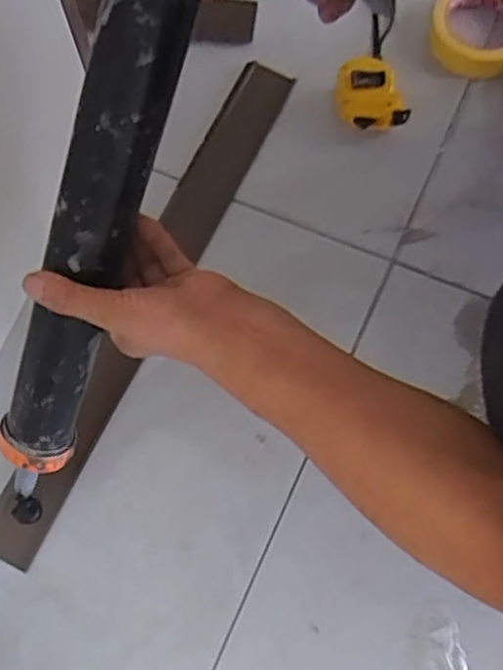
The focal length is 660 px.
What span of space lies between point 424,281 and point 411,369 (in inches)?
3.50

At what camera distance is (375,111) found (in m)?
0.708

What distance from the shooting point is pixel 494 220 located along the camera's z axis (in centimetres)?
70.6

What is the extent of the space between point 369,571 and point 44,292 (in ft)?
1.240

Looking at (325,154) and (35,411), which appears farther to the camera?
(325,154)

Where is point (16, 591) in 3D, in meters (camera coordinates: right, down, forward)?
(-0.219, 0.239, 0.578)

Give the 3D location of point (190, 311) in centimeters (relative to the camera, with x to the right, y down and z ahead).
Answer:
(-3.8, -1.4, 40.7)

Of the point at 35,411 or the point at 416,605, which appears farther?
the point at 416,605

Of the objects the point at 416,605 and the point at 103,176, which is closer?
the point at 103,176

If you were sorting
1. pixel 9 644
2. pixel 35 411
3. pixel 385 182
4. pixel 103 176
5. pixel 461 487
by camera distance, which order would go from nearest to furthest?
1. pixel 461 487
2. pixel 103 176
3. pixel 35 411
4. pixel 9 644
5. pixel 385 182

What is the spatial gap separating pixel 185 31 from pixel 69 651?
51.1 cm

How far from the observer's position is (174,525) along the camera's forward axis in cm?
60.6

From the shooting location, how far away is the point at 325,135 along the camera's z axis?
73.6cm

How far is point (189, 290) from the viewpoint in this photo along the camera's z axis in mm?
422

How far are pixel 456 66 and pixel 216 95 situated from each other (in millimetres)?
260

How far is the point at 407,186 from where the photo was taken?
71.2 cm

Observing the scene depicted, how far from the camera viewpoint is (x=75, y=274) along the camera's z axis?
0.432 m

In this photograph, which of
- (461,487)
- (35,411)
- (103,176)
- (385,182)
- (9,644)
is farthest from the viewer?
(385,182)

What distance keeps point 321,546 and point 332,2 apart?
428 millimetres

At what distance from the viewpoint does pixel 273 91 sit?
2.461ft

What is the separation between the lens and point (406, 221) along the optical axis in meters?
0.700

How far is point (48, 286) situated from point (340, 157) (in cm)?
40.2

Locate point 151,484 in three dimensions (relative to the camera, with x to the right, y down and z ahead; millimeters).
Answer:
(-96, 143, 615)
